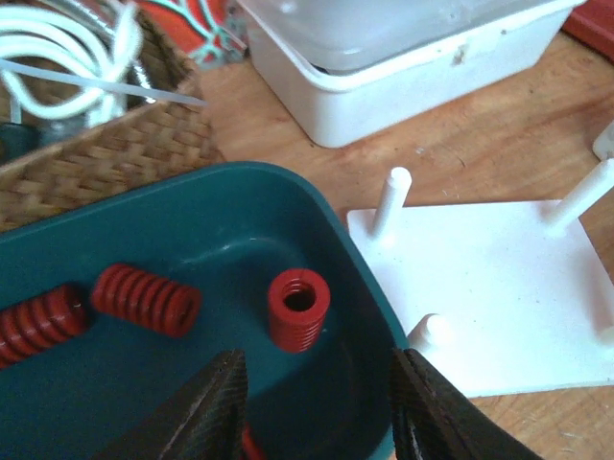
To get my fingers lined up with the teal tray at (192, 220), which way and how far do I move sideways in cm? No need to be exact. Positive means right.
-7
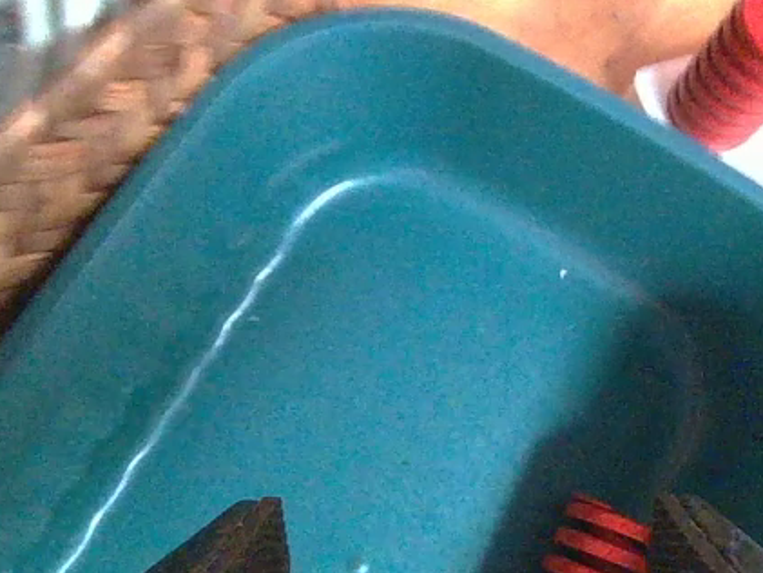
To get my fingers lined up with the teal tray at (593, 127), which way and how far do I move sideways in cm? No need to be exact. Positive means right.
3
